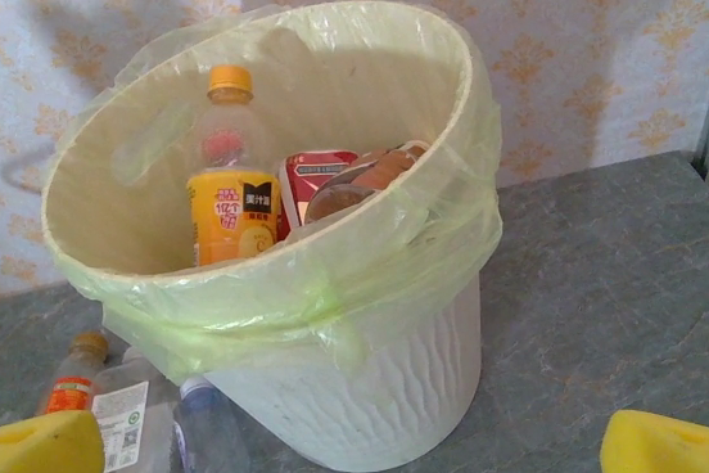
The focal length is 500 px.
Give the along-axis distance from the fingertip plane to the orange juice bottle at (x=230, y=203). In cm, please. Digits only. 23.2
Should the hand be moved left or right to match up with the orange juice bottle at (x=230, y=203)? left
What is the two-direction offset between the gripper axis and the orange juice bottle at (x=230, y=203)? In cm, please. left by 7.7, down by 4.4
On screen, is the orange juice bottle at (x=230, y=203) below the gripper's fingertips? no
